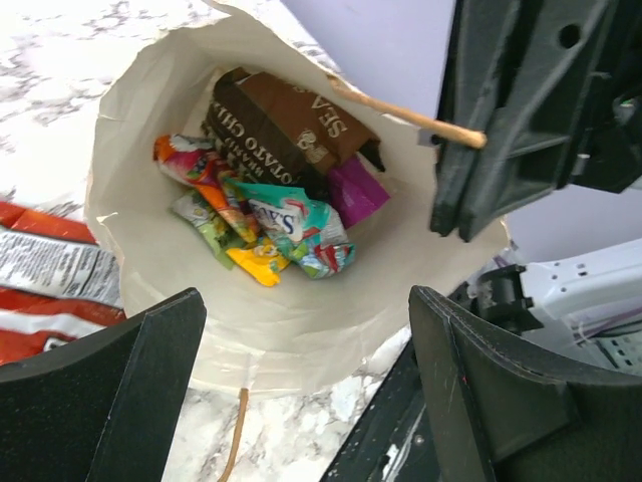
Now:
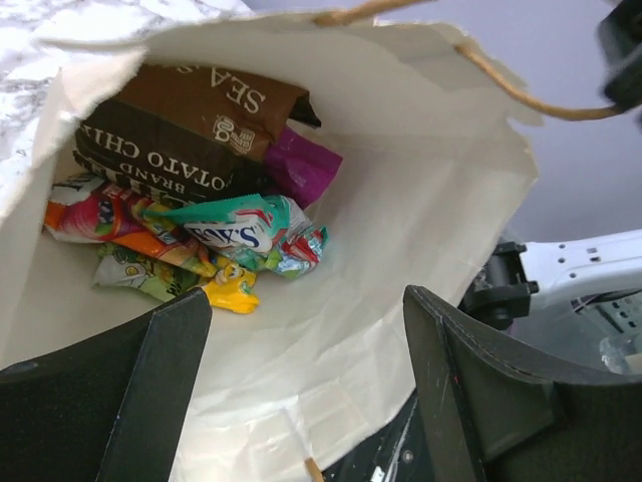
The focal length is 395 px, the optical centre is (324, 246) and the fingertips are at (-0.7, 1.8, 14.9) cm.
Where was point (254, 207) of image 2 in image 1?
[298, 199]
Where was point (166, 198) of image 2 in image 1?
[246, 176]
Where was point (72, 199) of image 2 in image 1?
[183, 148]
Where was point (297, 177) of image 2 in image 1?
[348, 197]
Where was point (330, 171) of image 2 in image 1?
[376, 203]
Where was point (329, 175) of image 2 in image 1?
[374, 206]
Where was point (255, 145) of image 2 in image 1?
[324, 159]
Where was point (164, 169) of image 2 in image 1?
[253, 153]
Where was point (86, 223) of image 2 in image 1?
[184, 166]
